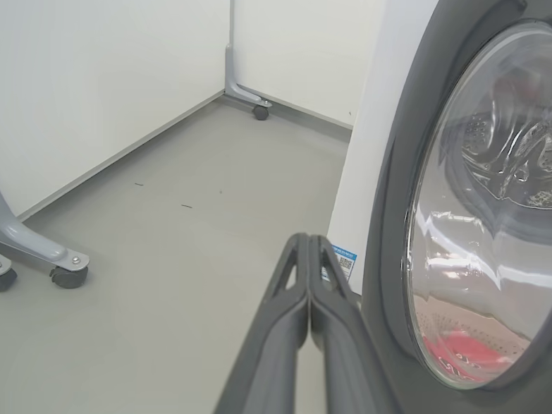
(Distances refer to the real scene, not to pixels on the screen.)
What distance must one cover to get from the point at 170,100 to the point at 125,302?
0.642m

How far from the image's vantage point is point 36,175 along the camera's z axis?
842 mm

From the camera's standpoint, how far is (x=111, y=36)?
0.847 meters

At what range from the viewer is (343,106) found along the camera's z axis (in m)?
1.155

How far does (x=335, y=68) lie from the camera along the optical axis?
3.554 feet

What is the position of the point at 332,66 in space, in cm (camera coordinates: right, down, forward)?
(18.2, -44.7, 108.7)

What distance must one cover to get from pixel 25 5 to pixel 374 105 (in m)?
0.679

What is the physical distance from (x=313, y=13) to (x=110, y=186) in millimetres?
770

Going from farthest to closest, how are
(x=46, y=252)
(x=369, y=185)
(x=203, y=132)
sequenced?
(x=203, y=132)
(x=46, y=252)
(x=369, y=185)

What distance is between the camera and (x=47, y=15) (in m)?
0.709

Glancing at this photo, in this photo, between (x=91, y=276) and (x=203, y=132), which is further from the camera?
(x=203, y=132)

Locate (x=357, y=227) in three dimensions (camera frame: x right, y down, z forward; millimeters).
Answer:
(152, 40, 643)

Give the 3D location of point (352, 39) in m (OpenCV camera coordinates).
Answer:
(0.227, -0.498, 0.999)

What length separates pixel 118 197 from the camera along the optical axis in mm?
985

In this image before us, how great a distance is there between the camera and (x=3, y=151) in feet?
2.491

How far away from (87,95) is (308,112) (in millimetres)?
688

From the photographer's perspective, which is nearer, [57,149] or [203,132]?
[57,149]

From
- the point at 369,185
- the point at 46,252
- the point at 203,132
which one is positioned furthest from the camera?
the point at 203,132

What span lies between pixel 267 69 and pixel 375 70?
829 millimetres

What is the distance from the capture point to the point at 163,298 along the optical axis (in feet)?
2.485

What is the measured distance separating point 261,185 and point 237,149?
0.667 ft

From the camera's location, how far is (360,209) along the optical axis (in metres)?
0.617

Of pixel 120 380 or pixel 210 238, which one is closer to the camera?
pixel 120 380
